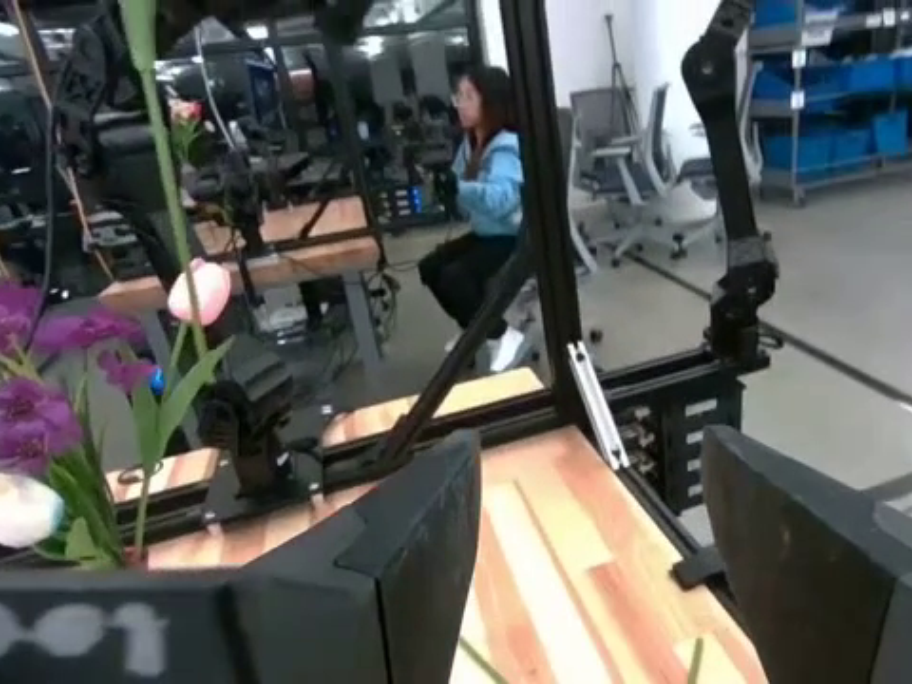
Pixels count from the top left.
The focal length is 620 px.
the white flower at <10, 506> side relative to gripper (left/right) ... Left.
EE vertical move in image to aim at the white flower at <10, 506> ... Down.
